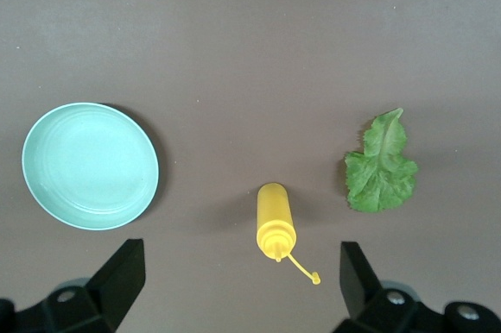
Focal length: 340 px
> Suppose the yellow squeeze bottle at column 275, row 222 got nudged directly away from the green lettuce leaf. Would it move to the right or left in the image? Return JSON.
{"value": "left"}
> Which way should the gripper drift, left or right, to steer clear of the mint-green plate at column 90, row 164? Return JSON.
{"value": "right"}
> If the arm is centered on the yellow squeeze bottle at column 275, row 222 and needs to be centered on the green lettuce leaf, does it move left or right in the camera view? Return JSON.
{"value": "right"}
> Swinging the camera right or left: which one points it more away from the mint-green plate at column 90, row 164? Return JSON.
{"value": "right"}
